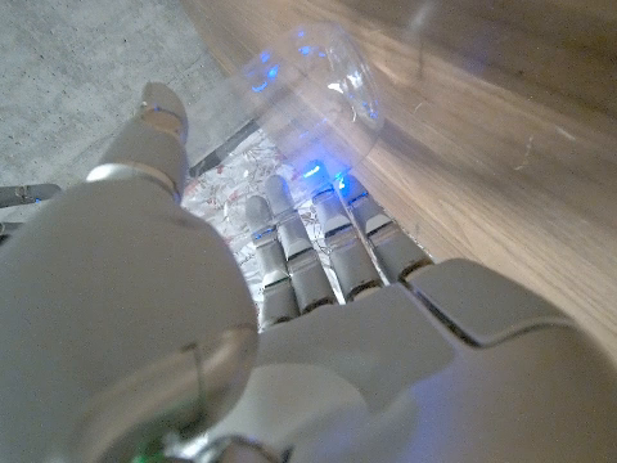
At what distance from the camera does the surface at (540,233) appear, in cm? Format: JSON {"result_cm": 13.1}
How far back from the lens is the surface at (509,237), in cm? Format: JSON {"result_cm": 15.2}
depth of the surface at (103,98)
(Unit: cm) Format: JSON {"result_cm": 72.0}
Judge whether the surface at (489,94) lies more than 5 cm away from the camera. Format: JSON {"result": true}
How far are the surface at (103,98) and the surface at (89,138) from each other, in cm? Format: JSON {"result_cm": 10.7}
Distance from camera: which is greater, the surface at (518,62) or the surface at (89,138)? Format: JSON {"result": "surface at (89,138)"}
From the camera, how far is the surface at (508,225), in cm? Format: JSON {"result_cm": 14.8}
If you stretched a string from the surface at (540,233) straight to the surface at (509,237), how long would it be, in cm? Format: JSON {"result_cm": 2.1}
